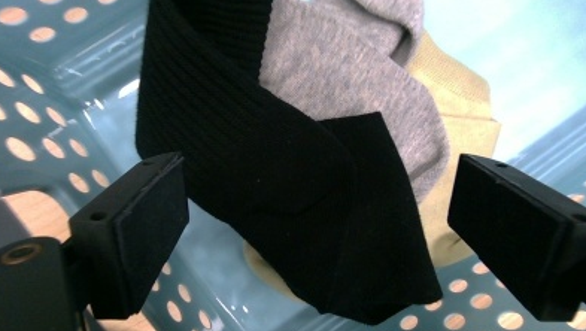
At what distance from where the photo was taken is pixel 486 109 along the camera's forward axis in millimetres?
162

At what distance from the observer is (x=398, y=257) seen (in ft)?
0.427

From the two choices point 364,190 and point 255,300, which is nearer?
point 364,190

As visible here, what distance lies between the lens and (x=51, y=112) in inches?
5.11

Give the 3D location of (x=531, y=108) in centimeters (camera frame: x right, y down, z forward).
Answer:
(13.5, -3.2, 18.1)

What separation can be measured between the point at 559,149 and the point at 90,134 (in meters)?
0.249

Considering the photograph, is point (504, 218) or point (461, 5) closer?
point (504, 218)

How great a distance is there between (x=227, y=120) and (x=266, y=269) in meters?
0.080

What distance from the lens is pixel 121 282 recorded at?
66mm

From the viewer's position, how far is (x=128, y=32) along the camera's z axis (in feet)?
0.492

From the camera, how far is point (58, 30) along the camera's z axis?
0.132m

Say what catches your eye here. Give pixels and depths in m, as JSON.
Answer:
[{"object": "black cloth", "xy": [279, 185], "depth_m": 0.112}]

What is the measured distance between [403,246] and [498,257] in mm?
49

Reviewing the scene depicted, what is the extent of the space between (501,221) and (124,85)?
0.159 m

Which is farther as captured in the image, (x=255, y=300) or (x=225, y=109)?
(x=255, y=300)

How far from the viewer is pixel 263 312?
0.540 ft

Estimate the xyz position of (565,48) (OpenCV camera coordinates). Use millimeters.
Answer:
(156, -67, 182)

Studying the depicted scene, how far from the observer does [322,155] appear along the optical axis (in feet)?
0.371
